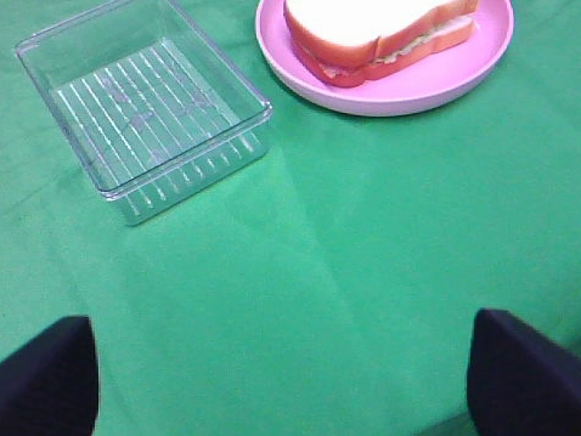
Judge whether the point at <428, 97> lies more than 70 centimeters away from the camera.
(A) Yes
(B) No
B
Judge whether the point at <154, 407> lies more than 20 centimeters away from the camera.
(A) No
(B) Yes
B
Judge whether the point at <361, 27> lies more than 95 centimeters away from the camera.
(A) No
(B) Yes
A
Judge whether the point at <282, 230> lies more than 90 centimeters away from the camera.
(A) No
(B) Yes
A
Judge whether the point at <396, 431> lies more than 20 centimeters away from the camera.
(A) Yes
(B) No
A
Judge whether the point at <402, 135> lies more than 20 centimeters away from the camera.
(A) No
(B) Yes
B
